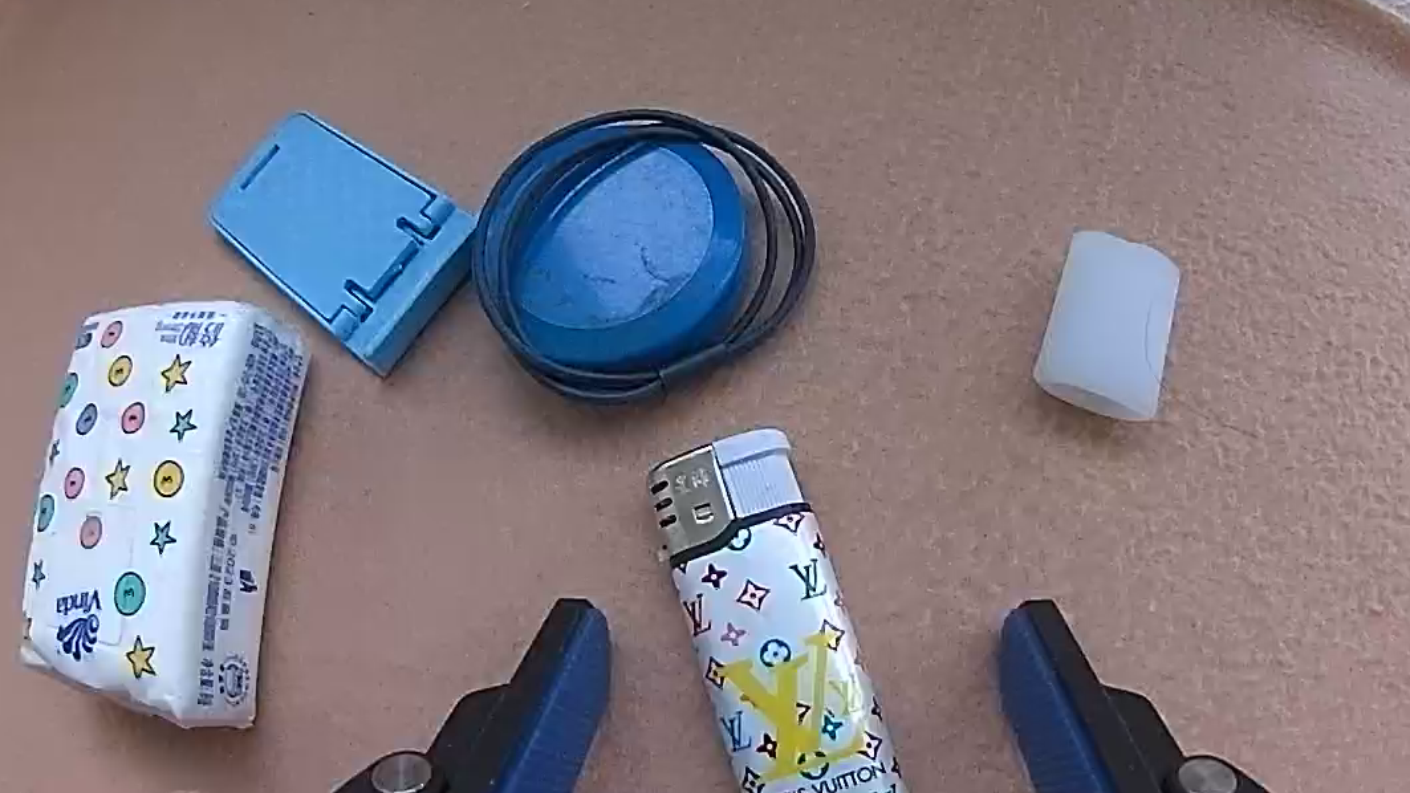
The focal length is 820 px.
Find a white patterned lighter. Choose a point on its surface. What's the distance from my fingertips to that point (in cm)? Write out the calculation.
Where the fingertips would meet: pixel (808, 630), depth: about 12.9 cm
White patterned lighter: pixel (793, 702), depth: about 11.0 cm
Ahead = object depth - fingertip depth = 11.0 - 12.9 = -1.9 cm
Right of the fingertips: about -0.2 cm
Down from the fingertips: about 0.5 cm
Distance = sqrt(ahead^2 + right^2 + down^2) = sqrt((-1.9)^2 + (-0.2)^2 + 0.5^2) = 2.0 cm
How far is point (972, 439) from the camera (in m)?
0.134
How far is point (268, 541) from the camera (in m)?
0.125
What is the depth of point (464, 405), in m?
0.139
